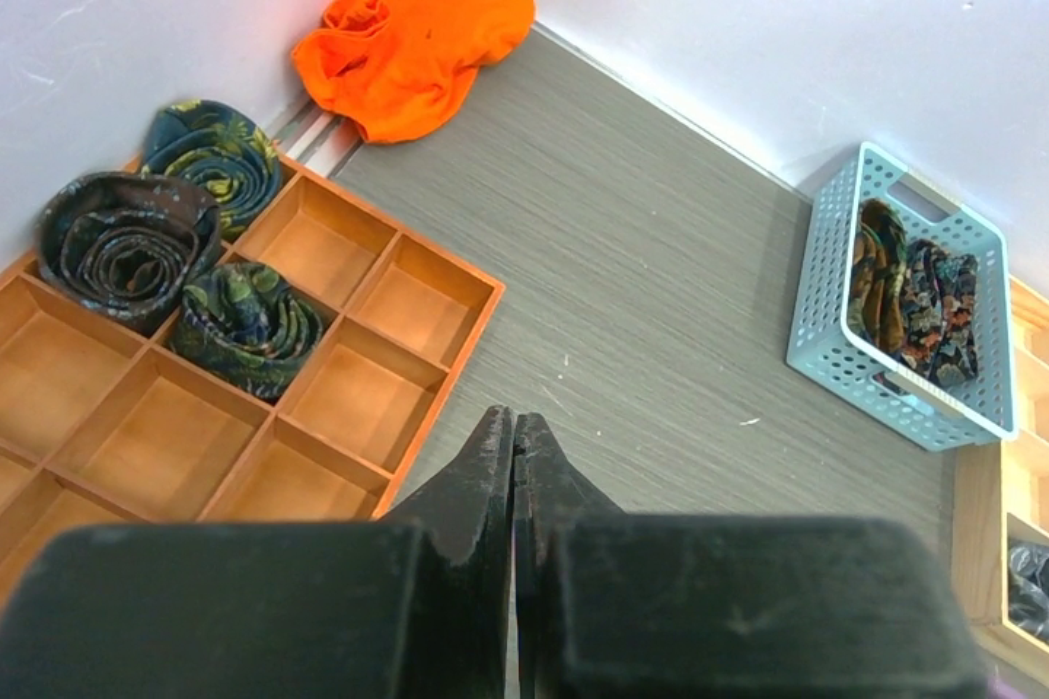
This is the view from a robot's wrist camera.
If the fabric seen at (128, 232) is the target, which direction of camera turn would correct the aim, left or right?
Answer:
Left.
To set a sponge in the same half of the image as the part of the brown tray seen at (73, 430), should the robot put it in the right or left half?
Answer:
Left.
